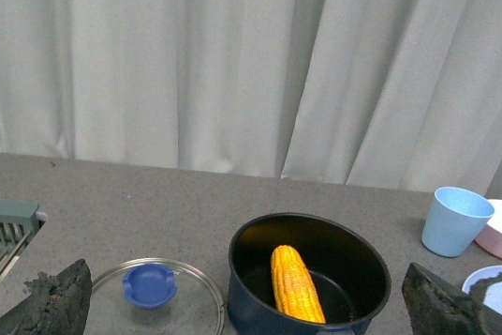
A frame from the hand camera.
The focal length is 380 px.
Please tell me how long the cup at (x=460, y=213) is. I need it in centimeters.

~10.5 cm

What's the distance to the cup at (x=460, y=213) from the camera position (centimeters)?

~50.7 cm

